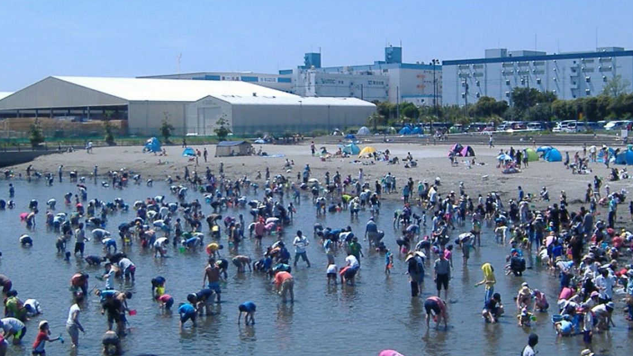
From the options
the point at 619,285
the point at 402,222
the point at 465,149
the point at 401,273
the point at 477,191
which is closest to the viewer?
the point at 619,285

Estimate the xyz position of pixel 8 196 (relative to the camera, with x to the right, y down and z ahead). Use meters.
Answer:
(-17.32, 1.07, 48.81)

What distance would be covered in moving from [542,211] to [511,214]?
1.45m

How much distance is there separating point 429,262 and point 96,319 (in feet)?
34.3

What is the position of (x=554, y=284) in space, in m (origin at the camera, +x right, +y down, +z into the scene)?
(6.03, 2.70, 21.72)

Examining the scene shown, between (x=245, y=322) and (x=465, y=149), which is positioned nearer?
(x=245, y=322)

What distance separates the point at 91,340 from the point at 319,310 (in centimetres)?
513

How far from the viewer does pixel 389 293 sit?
21.2 meters

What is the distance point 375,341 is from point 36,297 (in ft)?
31.4

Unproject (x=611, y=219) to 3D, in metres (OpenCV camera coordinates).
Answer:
(9.94, 1.41, 28.82)

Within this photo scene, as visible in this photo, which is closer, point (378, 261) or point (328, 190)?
point (378, 261)

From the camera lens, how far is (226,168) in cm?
5779

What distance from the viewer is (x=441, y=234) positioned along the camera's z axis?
25521mm

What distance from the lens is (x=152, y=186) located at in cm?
5311

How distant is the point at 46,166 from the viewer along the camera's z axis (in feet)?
219

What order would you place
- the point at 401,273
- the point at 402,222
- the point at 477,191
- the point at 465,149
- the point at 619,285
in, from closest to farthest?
the point at 619,285 → the point at 401,273 → the point at 402,222 → the point at 477,191 → the point at 465,149

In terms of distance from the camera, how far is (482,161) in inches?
2034

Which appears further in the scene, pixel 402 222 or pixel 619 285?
pixel 402 222

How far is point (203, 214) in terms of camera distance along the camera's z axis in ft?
127

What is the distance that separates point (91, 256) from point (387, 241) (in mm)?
10074

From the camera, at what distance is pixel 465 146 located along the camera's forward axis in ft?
193

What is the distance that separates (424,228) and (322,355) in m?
17.2

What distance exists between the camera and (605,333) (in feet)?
54.2
